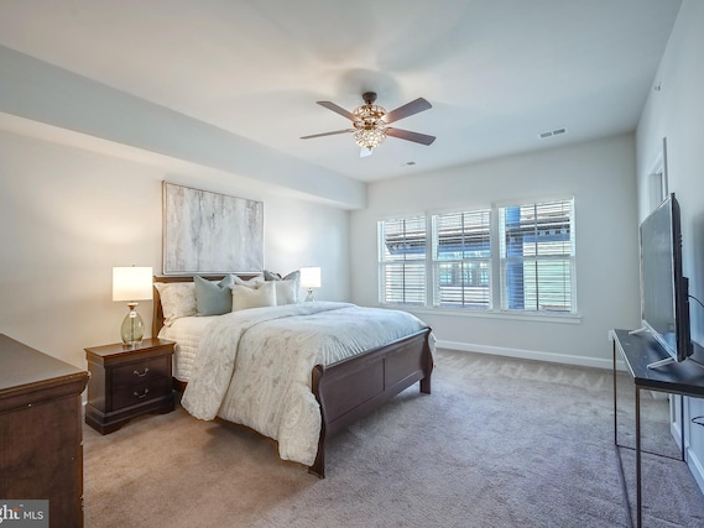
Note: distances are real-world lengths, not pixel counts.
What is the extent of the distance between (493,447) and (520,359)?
8.48ft

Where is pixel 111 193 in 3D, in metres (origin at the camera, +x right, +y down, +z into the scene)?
(-2.31, -0.68, 3.36)

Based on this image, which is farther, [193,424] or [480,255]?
[480,255]

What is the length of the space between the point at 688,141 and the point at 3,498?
3.59 metres

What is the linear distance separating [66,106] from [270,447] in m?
3.00

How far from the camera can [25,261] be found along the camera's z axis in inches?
112

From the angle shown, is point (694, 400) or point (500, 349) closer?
point (694, 400)

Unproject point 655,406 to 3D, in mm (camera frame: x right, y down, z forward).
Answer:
(2722, 1275, 3015)

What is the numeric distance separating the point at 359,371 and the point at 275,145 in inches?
118

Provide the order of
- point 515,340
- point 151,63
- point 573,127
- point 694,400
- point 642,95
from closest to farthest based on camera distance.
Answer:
point 694,400 → point 151,63 → point 642,95 → point 573,127 → point 515,340

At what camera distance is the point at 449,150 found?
4.49 metres

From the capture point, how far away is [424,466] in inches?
85.7

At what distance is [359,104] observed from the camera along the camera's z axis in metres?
3.15

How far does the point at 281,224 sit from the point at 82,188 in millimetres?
2434

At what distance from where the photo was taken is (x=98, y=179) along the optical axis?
327cm

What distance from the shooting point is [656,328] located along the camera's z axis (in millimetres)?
1898

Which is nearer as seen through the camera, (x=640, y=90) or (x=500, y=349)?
(x=640, y=90)

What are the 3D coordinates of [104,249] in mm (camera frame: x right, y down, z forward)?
(-2344, -142, 3303)

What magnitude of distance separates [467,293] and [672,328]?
12.2ft

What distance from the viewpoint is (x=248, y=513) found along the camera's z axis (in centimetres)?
179

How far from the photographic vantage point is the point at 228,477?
2095 mm

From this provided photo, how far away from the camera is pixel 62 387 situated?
4.10ft

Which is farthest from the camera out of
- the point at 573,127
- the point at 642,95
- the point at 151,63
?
the point at 573,127
